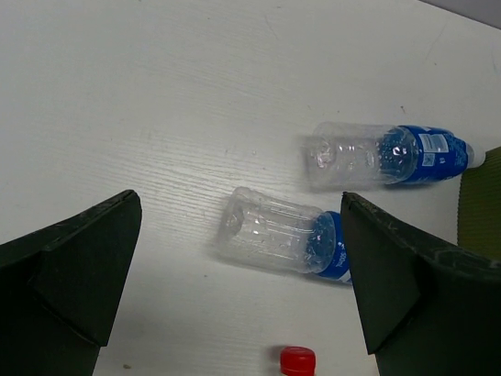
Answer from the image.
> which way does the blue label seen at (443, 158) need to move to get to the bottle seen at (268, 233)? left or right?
left
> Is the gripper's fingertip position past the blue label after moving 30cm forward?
yes
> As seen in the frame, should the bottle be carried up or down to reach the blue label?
up
